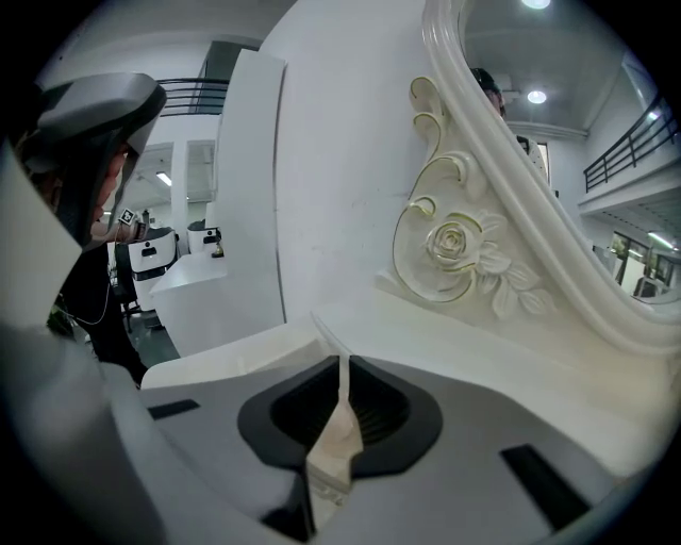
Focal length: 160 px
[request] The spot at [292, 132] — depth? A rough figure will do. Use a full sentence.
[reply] The distance from the camera to the spot at [292, 132] comes out to 472 millimetres.
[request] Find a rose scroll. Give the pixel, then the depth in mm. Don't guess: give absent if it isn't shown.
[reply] [457, 251], 152 millimetres
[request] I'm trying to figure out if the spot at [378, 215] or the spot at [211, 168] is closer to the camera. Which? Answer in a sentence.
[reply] For the spot at [378, 215] versus the spot at [211, 168], closer to the camera is the spot at [378, 215].
